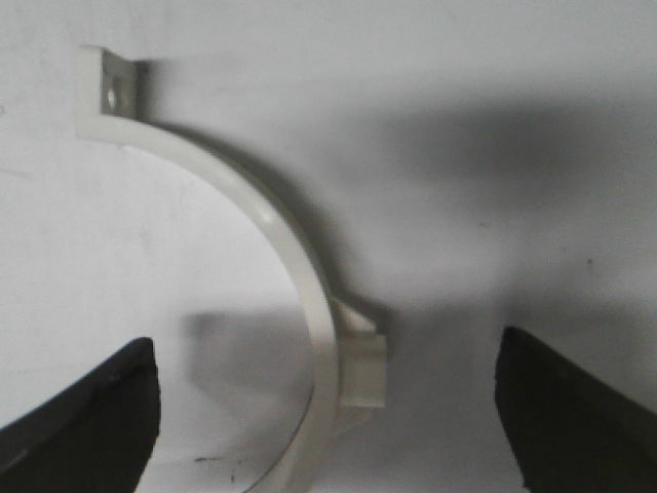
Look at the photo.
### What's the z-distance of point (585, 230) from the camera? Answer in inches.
5.5in from the camera.

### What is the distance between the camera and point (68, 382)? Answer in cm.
I'd estimate 14.4cm.

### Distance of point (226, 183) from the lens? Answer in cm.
Estimated at 11.9cm.

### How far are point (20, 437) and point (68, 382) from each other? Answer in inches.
Straight line: 3.0in.

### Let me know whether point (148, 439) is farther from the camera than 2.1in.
yep

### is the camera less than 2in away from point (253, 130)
nope

